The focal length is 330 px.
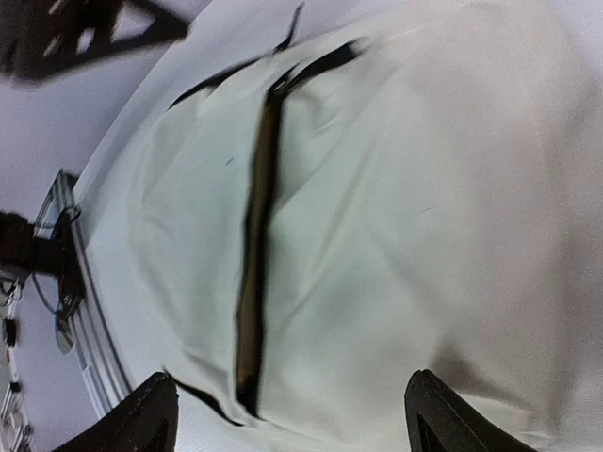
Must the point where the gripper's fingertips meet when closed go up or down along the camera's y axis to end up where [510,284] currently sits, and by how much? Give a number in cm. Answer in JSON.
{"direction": "up", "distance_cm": 2.8}

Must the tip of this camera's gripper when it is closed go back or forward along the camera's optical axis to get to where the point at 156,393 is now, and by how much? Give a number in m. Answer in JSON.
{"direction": "back", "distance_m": 0.019}

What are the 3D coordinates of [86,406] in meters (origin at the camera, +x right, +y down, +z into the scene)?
(-0.310, 0.267, 0.363)

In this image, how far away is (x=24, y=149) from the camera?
454mm

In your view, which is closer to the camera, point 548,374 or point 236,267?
point 548,374

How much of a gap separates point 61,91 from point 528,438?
0.69 m

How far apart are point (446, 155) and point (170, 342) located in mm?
237

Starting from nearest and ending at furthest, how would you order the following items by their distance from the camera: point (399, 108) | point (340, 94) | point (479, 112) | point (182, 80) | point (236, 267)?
point (479, 112), point (399, 108), point (340, 94), point (236, 267), point (182, 80)

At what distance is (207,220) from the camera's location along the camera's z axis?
0.25 meters

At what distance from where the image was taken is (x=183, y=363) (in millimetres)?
227

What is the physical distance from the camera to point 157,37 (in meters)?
0.14

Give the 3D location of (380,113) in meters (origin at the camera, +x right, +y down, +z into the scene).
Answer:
(0.044, -0.058, 0.155)

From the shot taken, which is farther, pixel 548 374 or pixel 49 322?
pixel 49 322

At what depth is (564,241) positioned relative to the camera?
0.10 m

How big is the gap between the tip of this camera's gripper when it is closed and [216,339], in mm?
139

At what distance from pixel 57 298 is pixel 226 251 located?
454mm

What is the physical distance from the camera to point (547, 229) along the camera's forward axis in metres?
0.10

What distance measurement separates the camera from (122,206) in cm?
42.3

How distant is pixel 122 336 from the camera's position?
1.191 ft

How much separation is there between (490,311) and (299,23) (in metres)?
0.36

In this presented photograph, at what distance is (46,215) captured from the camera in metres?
0.55

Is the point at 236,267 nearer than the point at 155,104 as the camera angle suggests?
Yes

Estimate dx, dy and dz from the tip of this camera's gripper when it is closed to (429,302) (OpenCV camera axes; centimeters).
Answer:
(5.3, -2.0, 2.9)

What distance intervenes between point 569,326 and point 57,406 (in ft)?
2.25

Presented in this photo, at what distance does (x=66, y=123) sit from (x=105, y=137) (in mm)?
88

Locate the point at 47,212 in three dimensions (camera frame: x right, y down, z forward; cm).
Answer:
(-52.0, -3.1, 54.8)

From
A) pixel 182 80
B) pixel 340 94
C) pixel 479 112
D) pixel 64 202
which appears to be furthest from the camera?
pixel 64 202
